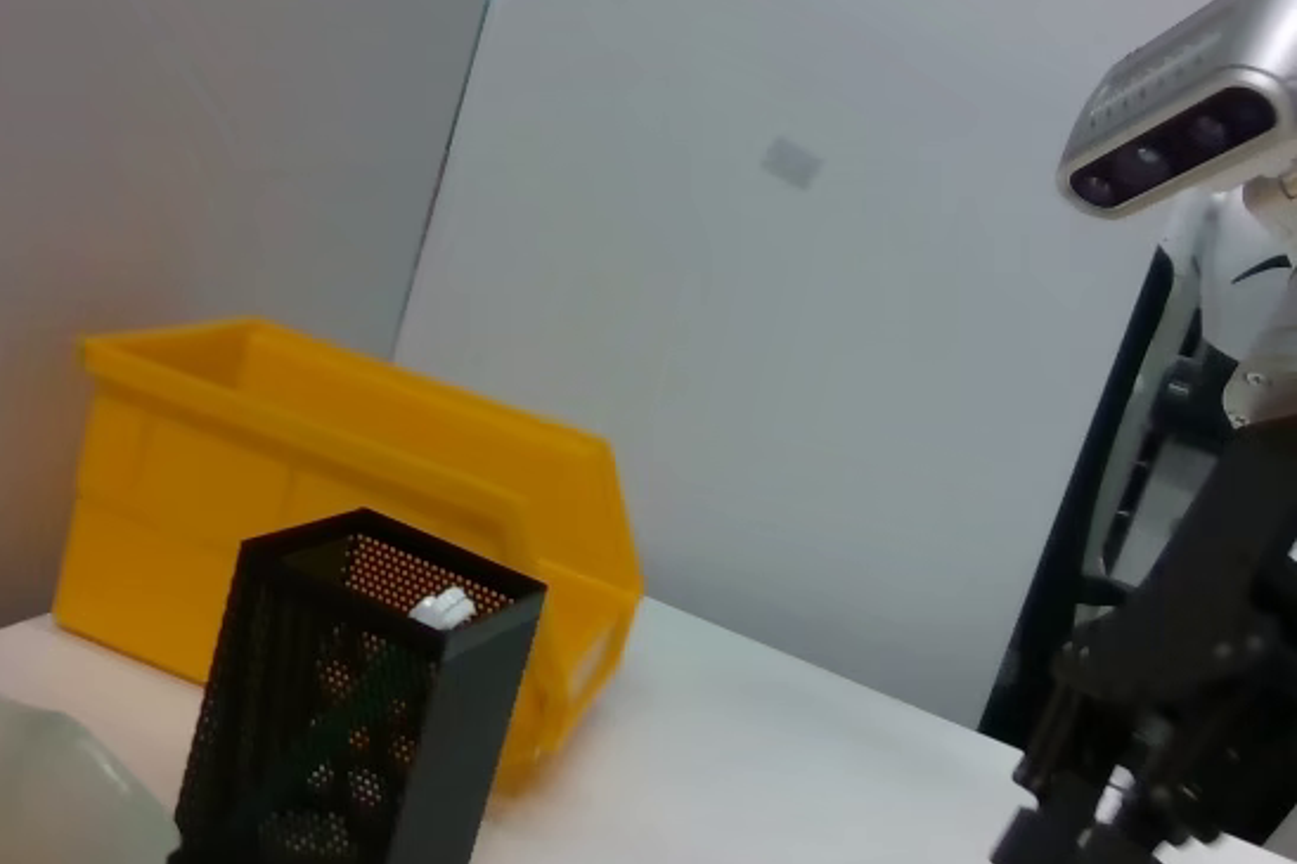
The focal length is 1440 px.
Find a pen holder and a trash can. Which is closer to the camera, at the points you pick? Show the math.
Pen holder: at (351, 763), depth ≈ 40.6 cm
Trash can: at (159, 507), depth ≈ 54.9 cm
Compare the depths: 40.6 < 54.9
Answer: pen holder
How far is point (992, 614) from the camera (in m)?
0.832
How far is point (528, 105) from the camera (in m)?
0.849
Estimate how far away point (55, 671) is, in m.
0.544
